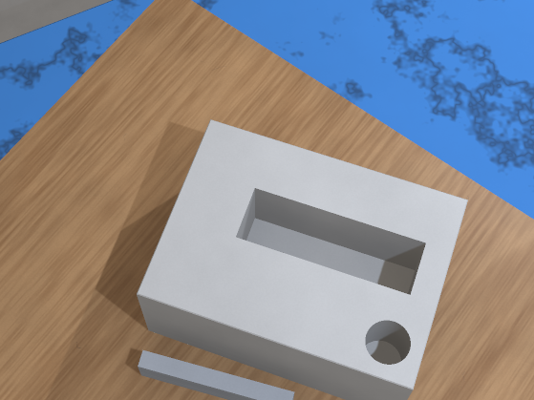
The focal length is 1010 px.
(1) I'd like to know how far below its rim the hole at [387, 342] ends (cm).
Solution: 3 centimetres
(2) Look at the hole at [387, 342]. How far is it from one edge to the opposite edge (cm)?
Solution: 2 centimetres
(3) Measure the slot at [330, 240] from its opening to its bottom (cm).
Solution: 4 centimetres
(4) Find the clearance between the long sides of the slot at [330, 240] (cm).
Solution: 3 centimetres
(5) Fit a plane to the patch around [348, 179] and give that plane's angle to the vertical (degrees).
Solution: 90 degrees
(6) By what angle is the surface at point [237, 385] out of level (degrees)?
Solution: 0 degrees
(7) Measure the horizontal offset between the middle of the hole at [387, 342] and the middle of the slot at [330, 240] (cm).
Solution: 6 centimetres
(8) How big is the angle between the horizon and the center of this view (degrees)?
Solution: 66 degrees
